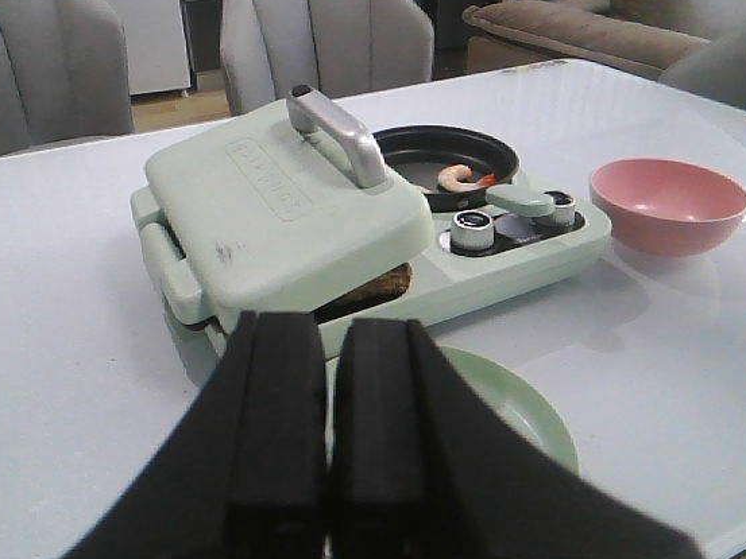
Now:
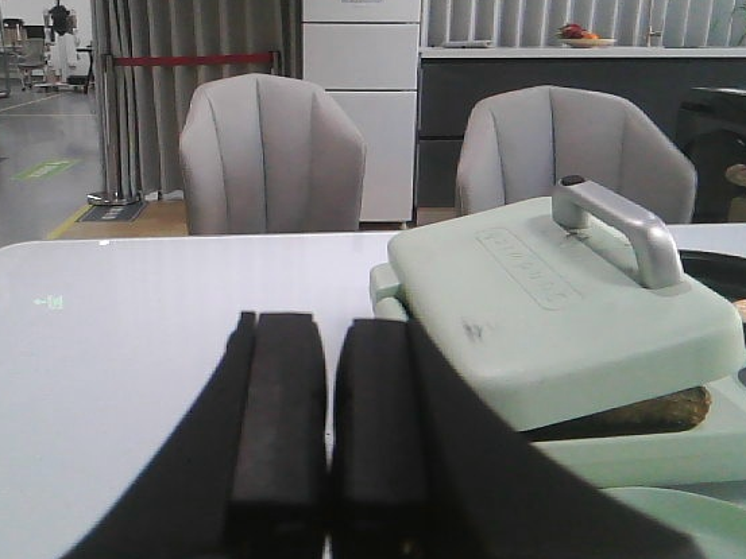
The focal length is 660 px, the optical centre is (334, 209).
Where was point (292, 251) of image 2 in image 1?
[54, 169]
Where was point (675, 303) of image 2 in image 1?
[381, 200]
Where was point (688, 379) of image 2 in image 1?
[394, 261]
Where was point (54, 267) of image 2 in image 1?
out of view
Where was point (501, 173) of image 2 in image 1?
[263, 44]
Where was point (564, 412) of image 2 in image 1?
[303, 308]
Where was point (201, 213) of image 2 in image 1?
out of view
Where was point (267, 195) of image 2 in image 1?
[21, 91]
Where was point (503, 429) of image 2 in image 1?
on the gripper
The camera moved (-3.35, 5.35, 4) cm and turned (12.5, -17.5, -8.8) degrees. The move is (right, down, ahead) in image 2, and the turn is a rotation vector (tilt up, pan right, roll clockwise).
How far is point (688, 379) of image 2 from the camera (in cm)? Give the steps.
Same point in image 1: (394, 261)
Lens distortion: small
Without the rotation = (394, 261) rotated by (-12.5, 17.5, 8.8) degrees = (596, 449)
Disparity in x = 596 − 688 = -92 px
Pixels from centre = 596 − 334 = 262 px
Depth = (focal length × move right − pixels from centre × move ahead) ÷ disparity = (660 × (-3.35) − 262 × 4) ÷ (-92) = (-2211 − 1048) ÷ (-92) = -3259 ÷ (-92) = 35.4 cm
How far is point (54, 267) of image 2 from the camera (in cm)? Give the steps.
Same point in image 1: out of view, so can't triangulate
Depth by eye ≈ 80.3 cm
